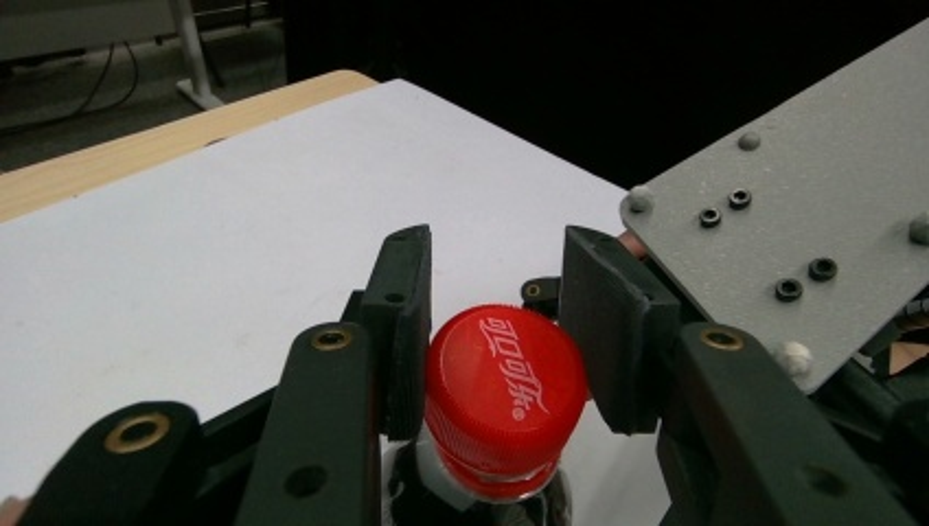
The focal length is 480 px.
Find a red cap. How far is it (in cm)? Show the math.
Pixel: (505, 399)
Opposite edges: (426, 403), (583, 403)
Size in the image = 583 − 426 = 157 px
Physical size ≈ 3.0 cm
Depth = focal length × physical size / size in the image = 480 × 3.0 / 157 = 9.2 cm
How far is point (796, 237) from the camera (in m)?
0.103
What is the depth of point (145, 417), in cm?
6.1
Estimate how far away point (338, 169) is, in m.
0.466
